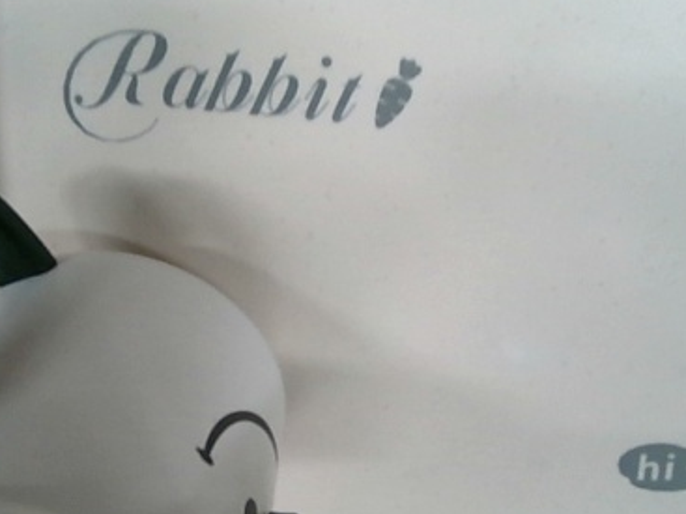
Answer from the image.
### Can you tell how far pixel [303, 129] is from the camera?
179 mm

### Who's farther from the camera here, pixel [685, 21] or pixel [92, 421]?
pixel [685, 21]

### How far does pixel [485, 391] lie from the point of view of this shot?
201 mm

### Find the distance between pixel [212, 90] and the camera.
177 mm

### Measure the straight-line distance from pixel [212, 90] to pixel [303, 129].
24 mm

